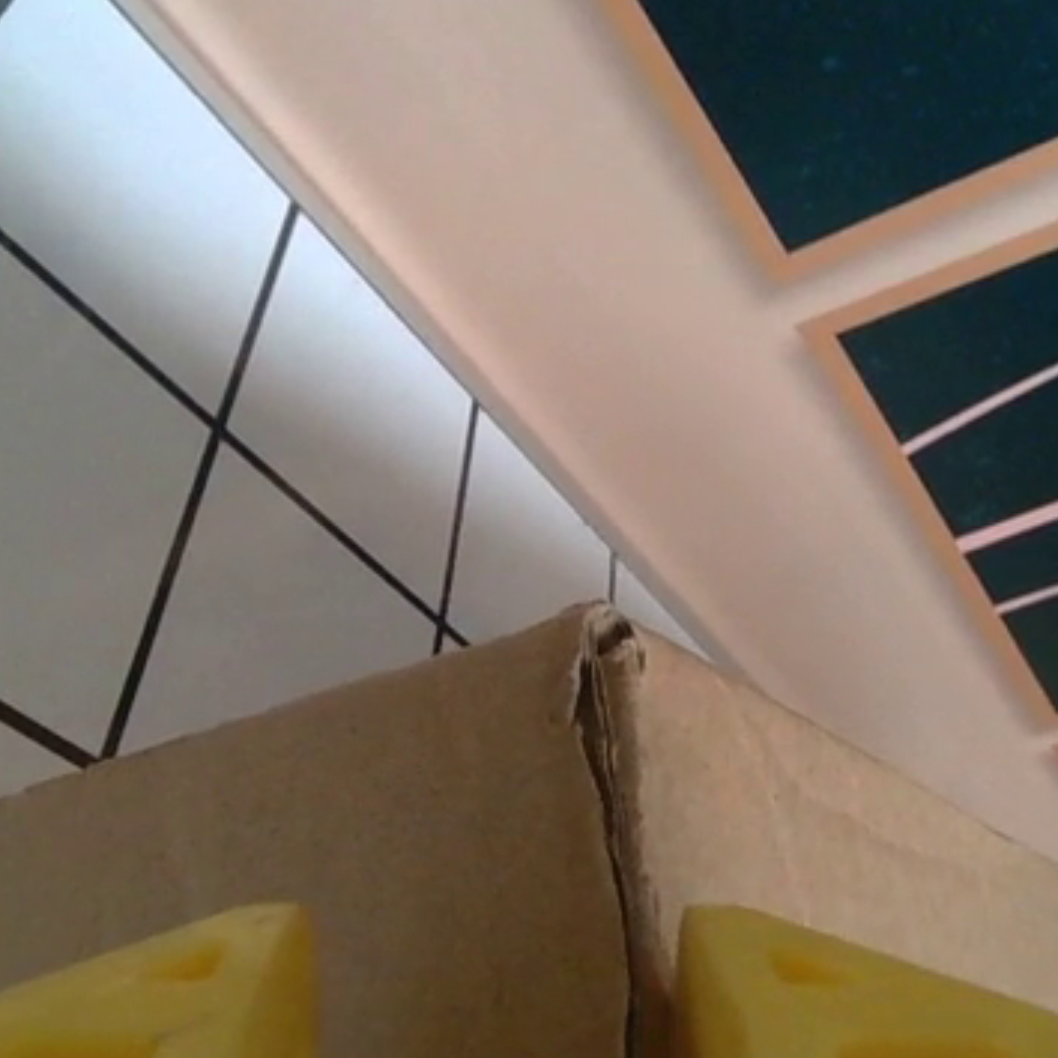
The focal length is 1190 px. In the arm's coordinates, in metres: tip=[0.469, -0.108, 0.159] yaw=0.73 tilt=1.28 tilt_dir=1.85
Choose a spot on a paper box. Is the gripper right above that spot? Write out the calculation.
Paper box: pixel (422, 886)
Spot straight below the gripper: (493, 963)
Gap right in the image: about 0.000 m
Gap up in the image: about 0.007 m
Image right, in the arm's axes = (cos(yaw), sin(yaw)) = (cos(0.73), sin(0.73)) = (0.745, 0.667)
Image up, in the arm's axes = (-sin(yaw), cos(yaw)) = (-0.667, 0.745)
Move = gap right * image right + gap up * image up = 0.000 * (0.745, 0.667) + 0.007 * (-0.667, 0.745) = (-0.005, 0.005) m
Target = tip + move = (0.469, -0.108) + (-0.005, 0.005) = (0.464, -0.103) m
Distance to move = sqrt((-0.005)^2 + 0.005^2) = 0.007 m
Lined up (within 0.02 m)? 0.007 < 0.02, so yes
